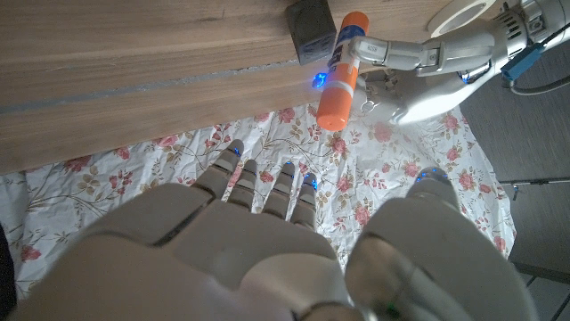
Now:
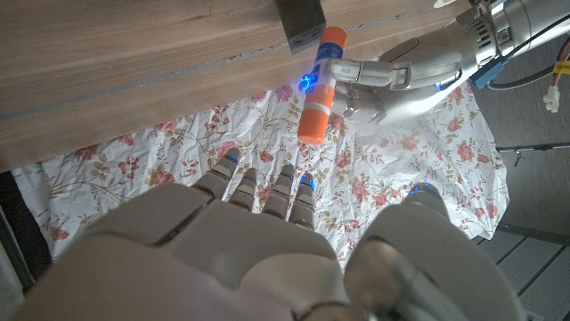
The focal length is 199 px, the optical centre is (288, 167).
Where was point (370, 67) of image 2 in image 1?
[399, 46]
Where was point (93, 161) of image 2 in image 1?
[82, 174]
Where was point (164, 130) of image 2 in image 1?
[162, 145]
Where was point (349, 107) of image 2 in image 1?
[369, 100]
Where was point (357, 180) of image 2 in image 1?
[360, 205]
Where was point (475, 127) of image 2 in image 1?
[473, 156]
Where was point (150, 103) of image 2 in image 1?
[151, 113]
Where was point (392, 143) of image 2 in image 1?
[394, 168]
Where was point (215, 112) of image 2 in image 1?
[216, 130]
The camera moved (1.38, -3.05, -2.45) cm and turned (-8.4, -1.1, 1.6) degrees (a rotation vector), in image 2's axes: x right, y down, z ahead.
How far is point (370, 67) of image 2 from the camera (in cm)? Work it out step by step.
Match in image 1: (399, 46)
Lens distortion: small, but non-square pixels can throw off triangulation
Depth by eye ~ 15.1 cm
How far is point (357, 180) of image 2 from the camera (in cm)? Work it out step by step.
Match in image 1: (360, 205)
Lens distortion: small
With the camera's turn undone = (360, 205) rotated by (8.4, 1.1, -1.6) degrees = (364, 173)
Shift in x = 364 - 357 = 7 px, too small to triangulate
Depth by eye ~ 71.3 cm
